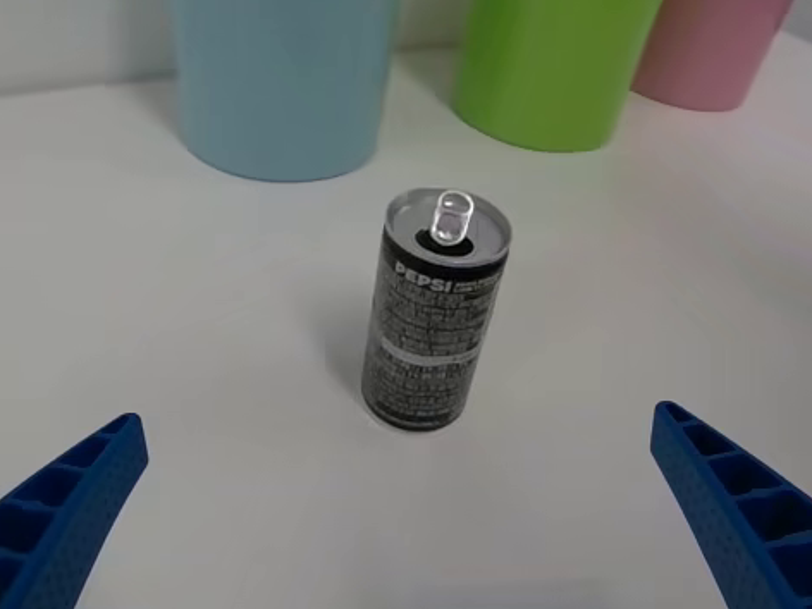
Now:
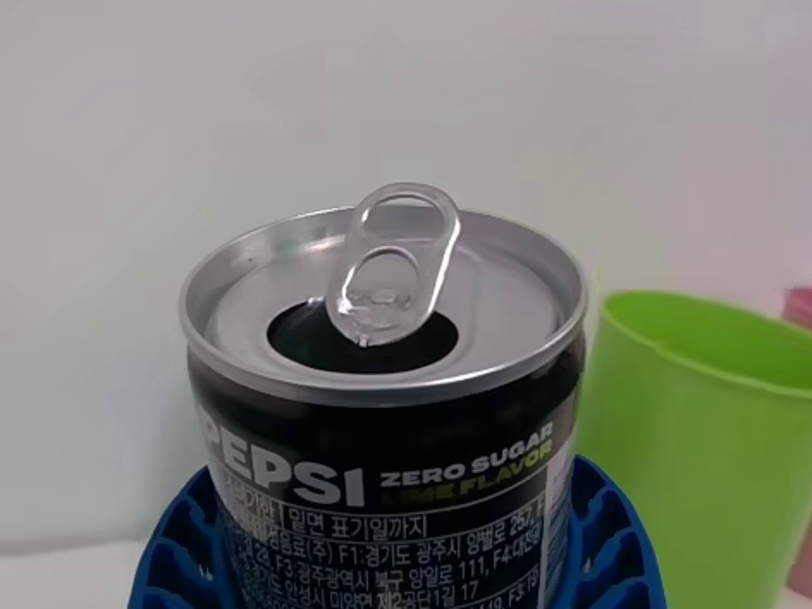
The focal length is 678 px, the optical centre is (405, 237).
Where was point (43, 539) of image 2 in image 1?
[35, 84]
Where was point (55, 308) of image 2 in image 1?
out of view
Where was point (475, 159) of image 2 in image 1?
out of view
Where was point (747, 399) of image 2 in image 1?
out of view
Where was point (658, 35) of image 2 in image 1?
out of view
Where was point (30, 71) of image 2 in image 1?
out of view
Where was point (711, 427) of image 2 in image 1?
out of view
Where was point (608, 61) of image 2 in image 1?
out of view
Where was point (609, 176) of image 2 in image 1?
out of view
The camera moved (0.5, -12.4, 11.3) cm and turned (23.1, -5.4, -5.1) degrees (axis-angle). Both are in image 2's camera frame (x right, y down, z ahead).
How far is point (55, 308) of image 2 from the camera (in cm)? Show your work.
In image 1: out of view, so can't triangulate
Depth ≈ 41.2 cm
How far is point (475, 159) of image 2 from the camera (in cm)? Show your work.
In image 1: out of view, so can't triangulate
Depth ≈ 48.9 cm
